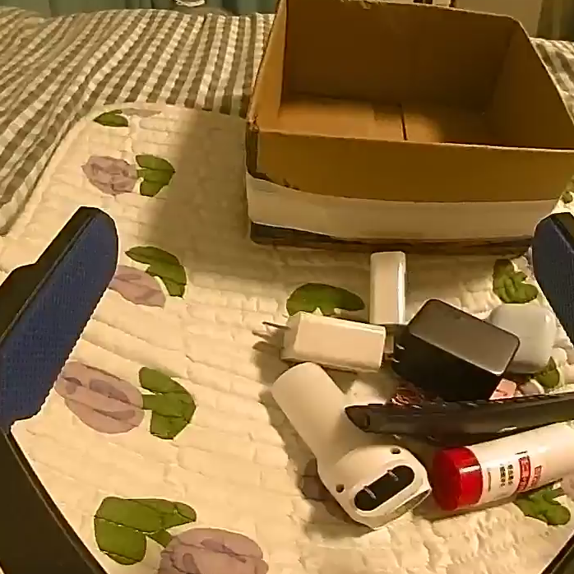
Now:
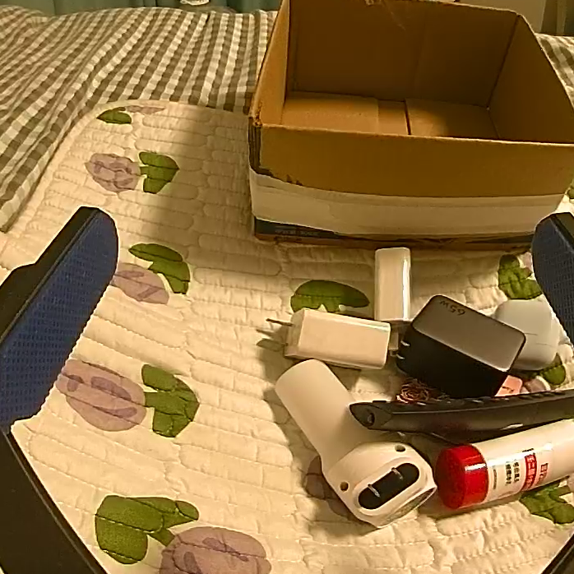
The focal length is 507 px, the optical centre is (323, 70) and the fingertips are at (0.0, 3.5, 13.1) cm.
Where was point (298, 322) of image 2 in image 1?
[295, 326]
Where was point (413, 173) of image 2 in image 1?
[408, 178]
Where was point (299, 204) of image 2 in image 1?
[296, 208]
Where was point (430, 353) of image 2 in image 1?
[425, 356]
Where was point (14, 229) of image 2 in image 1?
[12, 232]
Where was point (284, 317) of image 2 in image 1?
[280, 320]
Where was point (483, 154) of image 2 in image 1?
[478, 159]
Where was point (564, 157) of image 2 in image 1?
[558, 162]
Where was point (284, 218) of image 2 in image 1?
[281, 222]
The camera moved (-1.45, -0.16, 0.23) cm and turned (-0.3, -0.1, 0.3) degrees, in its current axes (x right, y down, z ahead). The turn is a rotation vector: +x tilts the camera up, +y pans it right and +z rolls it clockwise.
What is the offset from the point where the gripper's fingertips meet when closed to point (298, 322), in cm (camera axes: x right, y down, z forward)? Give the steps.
In image 1: (295, 326)
Lens distortion: too large to triangulate
Depth: about 25.4 cm
Right of the camera: about -1.3 cm
Down from the camera: about 13.9 cm
From the fingertips = (right, down, depth) - fingertips = (-1.3, 13.9, 25.4) - (0.0, 3.5, 13.1) = (-1.3, 10.4, 12.3) cm
Between the fingers? no
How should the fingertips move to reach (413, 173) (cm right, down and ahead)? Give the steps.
In image 1: (408, 178)
Lens distortion: small
With the camera's turn undone = (408, 178) rotated by (0.3, 0.1, -0.3) degrees = (409, 175)
Parallax in x = 409 - 413 = -4 px, too small to triangulate
Depth: about 29.9 cm
Right of the camera: about 5.4 cm
Down from the camera: about 6.3 cm
From the fingertips = (right, down, depth) - fingertips = (5.4, 6.3, 29.9) - (0.0, 3.5, 13.1) = (5.4, 2.8, 16.8) cm
Between the fingers? no
